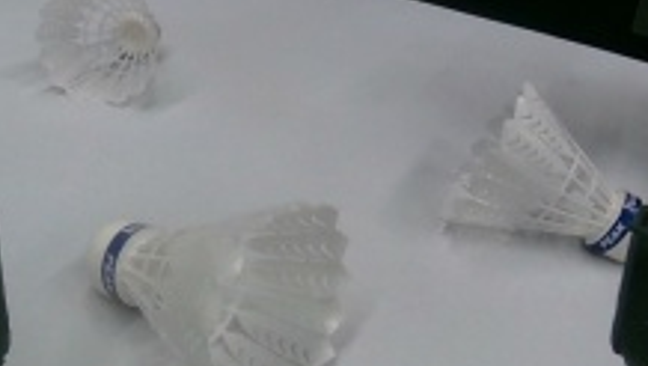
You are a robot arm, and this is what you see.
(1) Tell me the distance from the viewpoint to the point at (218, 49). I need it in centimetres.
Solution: 40.0 centimetres
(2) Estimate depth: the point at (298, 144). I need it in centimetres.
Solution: 31.6 centimetres
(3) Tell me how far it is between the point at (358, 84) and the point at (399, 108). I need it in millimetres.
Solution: 32 millimetres
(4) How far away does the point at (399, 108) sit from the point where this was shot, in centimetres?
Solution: 36.8 centimetres
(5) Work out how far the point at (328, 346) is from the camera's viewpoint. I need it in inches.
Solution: 8.0 inches
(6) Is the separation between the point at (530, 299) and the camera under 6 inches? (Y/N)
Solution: N
